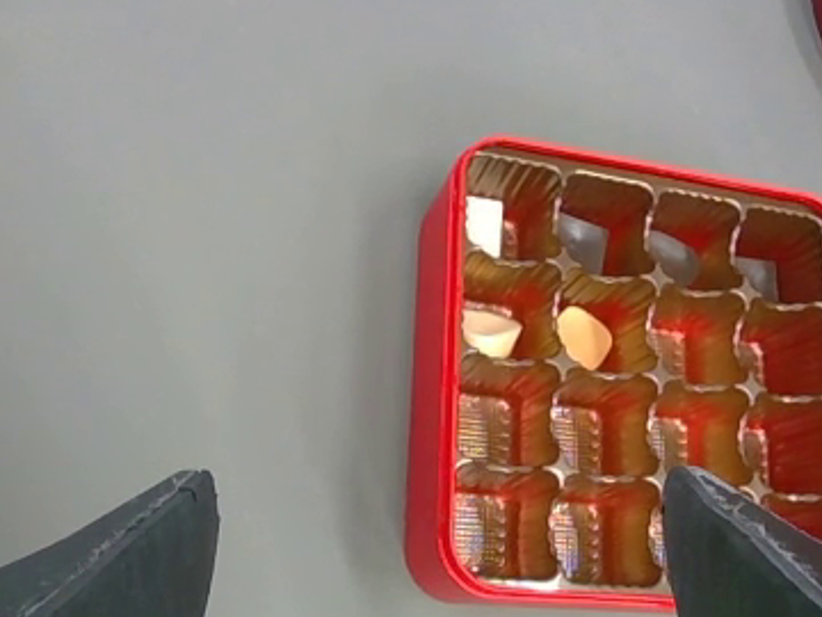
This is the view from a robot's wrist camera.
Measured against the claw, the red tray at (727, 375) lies right.
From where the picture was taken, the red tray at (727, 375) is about 39.3 cm away.
